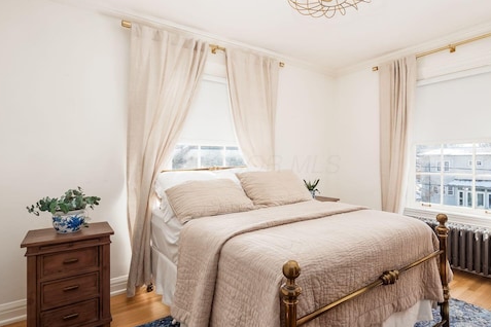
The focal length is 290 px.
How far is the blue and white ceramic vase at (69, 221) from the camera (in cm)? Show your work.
Edges: (52, 223), (85, 219)
Real size ≈ 23.7 cm
Apparent size = √((85 − 52)² + (223 − 219)²) = 33 px
Depth = focal length × real size / apparent size = 290 × 23.7 / 33 = 208.3 cm
